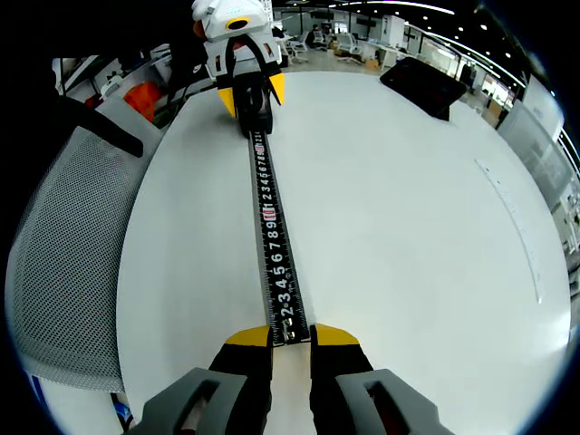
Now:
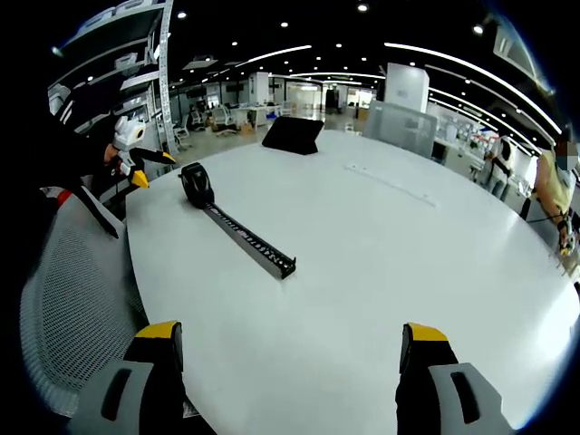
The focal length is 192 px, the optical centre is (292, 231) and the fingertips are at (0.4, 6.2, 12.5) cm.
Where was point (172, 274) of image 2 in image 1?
[162, 232]
